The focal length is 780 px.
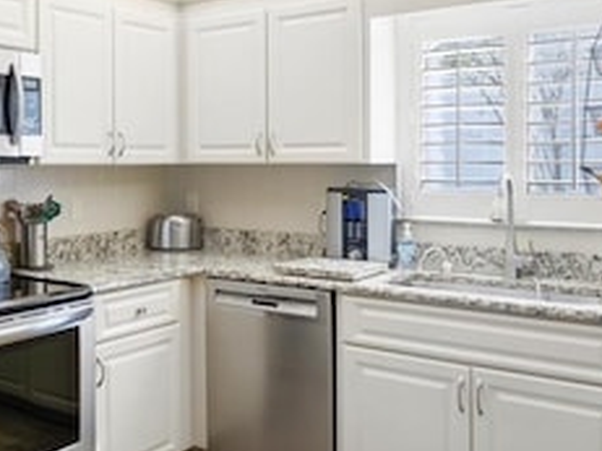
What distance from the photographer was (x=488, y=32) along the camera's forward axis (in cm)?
343

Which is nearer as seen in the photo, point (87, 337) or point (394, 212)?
point (87, 337)

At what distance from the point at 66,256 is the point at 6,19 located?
3.78ft

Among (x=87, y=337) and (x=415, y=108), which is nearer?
(x=87, y=337)

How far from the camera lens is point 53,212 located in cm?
312

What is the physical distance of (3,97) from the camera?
2.73 m

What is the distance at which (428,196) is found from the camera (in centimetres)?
357

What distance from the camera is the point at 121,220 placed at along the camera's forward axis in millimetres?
3802

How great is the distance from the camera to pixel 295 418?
3184 mm

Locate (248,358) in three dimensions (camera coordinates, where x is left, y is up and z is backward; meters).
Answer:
(0.23, -0.54, -3.27)

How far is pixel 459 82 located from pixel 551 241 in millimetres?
746

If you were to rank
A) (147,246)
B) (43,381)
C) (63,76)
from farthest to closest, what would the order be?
1. (147,246)
2. (63,76)
3. (43,381)

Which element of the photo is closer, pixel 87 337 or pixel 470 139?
pixel 87 337

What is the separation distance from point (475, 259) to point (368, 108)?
0.76 meters

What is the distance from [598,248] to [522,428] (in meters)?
0.83

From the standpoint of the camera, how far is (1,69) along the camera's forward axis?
271cm

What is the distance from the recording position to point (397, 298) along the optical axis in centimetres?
295

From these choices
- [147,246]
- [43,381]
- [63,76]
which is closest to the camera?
[43,381]

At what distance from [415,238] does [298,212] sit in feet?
1.85

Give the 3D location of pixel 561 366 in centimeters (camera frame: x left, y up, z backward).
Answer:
(-78, -43, -270)

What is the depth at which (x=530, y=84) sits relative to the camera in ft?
11.1

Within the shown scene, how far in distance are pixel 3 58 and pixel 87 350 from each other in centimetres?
111

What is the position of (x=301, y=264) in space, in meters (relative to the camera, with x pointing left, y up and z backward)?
(0.02, -0.16, -3.41)
